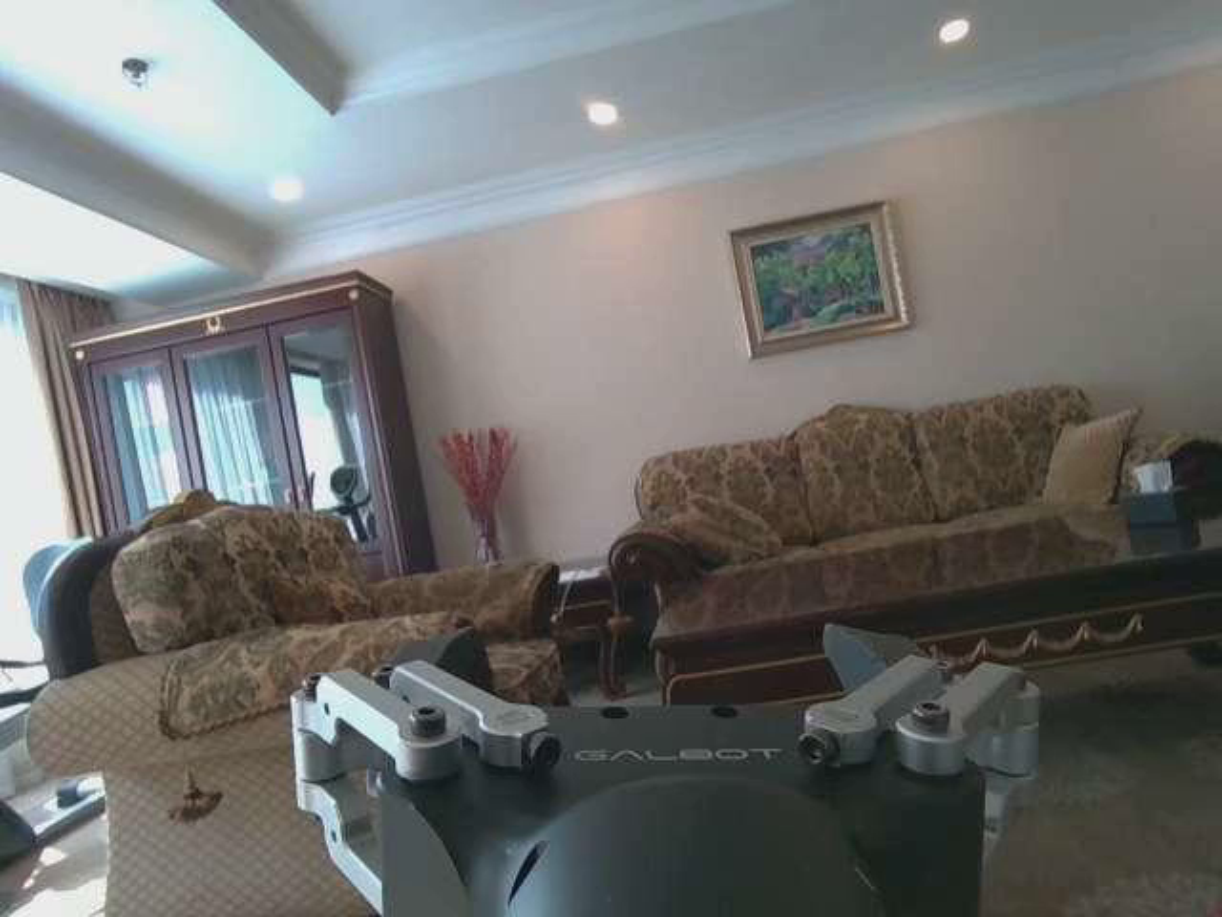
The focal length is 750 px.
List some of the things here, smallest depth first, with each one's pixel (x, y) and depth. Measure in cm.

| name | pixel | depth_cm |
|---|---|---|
| brown floral sofa | [176, 650] | 157.4 |
| tissue box | [1175, 507] | 185.4 |
| beige throw pillow | [1085, 459] | 290.2 |
| beige throw pillow | [720, 532] | 291.8 |
| wooden side table | [589, 600] | 293.3 |
| brown floral sofa | [852, 505] | 329.4 |
| wooden glass cabinet | [293, 396] | 350.2 |
| beige curtain | [52, 316] | 360.3 |
| glass vase | [487, 547] | 361.7 |
| gold framed painting | [829, 277] | 362.1 |
| red dried flower | [478, 461] | 370.4 |

